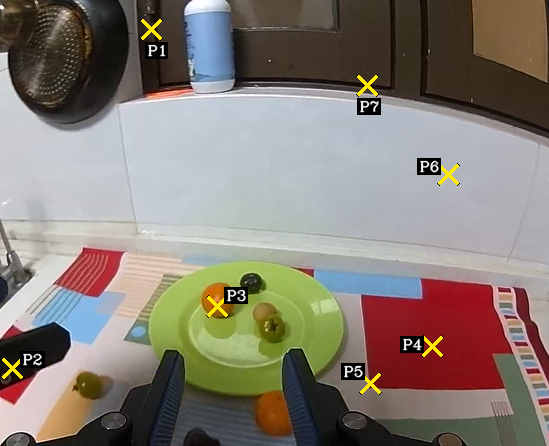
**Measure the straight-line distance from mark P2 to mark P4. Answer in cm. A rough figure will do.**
It's about 40 cm.

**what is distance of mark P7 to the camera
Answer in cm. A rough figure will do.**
Looks like 42 cm.

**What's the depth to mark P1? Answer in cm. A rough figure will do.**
Roughly 41 cm.

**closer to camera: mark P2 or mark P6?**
Mark P2, it seems.

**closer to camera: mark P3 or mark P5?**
Mark P5, I think.

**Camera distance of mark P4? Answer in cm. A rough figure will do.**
That's 34 cm.

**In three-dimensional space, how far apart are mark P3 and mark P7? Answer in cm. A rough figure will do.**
~35 cm

